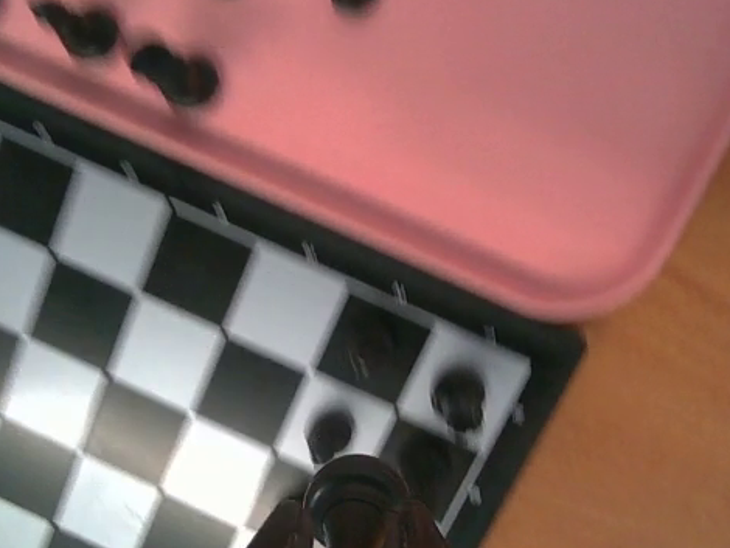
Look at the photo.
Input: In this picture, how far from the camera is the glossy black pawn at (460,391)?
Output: about 19cm
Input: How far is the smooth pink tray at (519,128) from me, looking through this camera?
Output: about 20cm
